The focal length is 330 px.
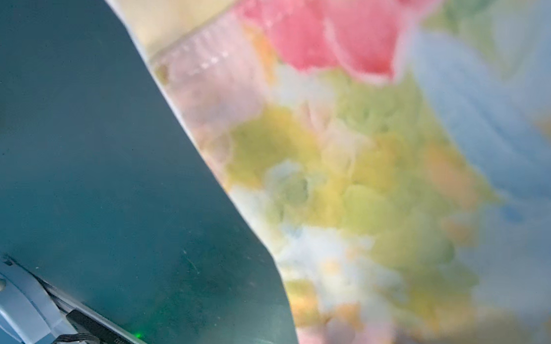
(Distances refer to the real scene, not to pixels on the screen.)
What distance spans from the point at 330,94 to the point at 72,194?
0.713ft

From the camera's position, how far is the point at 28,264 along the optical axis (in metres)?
0.43

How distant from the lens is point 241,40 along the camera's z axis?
0.221ft

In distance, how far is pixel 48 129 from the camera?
7.94 inches

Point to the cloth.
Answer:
[390,170]

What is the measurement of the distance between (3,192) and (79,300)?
0.14 metres

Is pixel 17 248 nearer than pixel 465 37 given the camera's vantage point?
No

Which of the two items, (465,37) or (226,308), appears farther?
(226,308)

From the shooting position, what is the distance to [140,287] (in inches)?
10.29

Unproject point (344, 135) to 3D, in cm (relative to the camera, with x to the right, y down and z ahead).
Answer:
(1.4, -0.7, 6.6)

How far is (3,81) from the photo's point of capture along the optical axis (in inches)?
7.92

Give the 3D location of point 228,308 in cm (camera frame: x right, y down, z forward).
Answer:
(-2.4, 7.2, 19.4)

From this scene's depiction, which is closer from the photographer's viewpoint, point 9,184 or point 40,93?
point 40,93

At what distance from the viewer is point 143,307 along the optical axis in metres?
0.29

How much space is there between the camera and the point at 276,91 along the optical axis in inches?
2.70

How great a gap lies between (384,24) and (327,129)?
0.02 m

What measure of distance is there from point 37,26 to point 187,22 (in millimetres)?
110

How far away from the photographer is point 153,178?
16.4 centimetres
